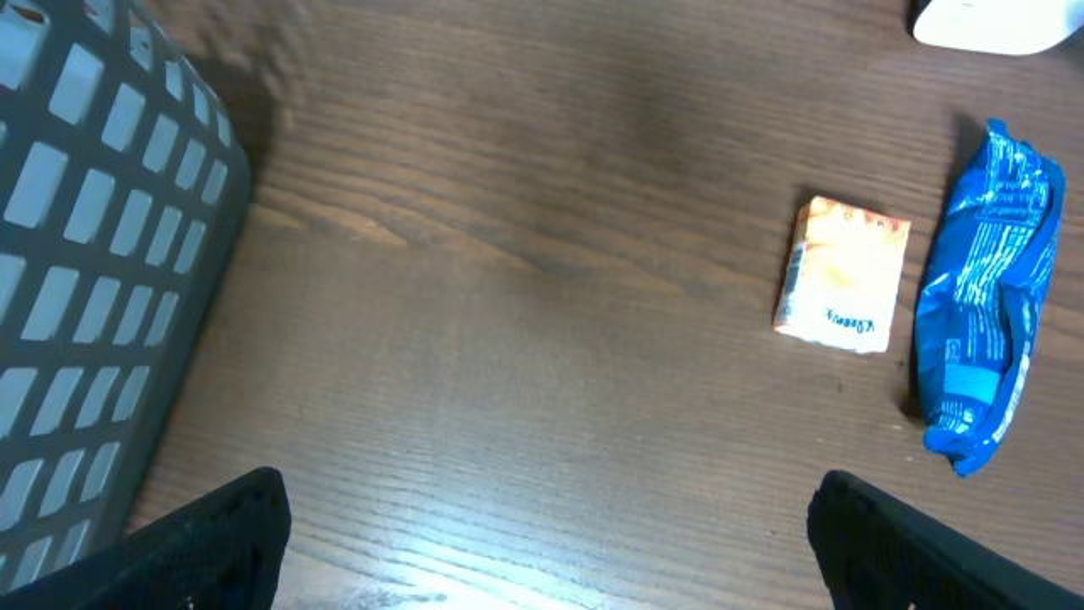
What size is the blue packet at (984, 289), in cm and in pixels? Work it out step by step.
Actual size ≈ 17.4 cm
Opposite edges: (946, 454), (1018, 142)
Size in pixels = sqrt((1018 - 946)^2 + (454 - 142)^2) = 320 px
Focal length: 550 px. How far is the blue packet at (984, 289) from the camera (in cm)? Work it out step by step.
Depth = focal length * actual size / size in pixels = 550 * 17.4 / 320 = 29.9 cm
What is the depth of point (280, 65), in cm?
34.1
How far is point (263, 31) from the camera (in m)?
0.34
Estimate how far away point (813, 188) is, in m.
0.33
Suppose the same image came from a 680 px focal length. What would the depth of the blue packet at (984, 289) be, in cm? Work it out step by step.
Depth = focal length * actual size / size in pixels = 680 * 17.4 / 320 = 37.0 cm
